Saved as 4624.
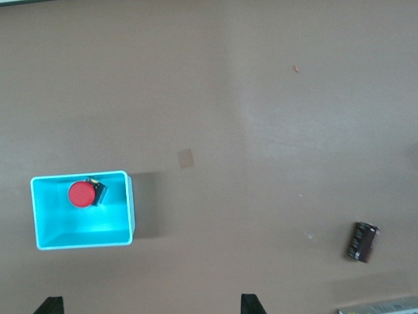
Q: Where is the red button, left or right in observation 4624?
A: left
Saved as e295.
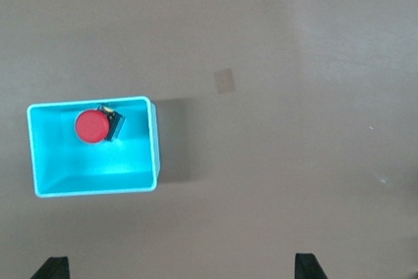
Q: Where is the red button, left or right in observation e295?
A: left
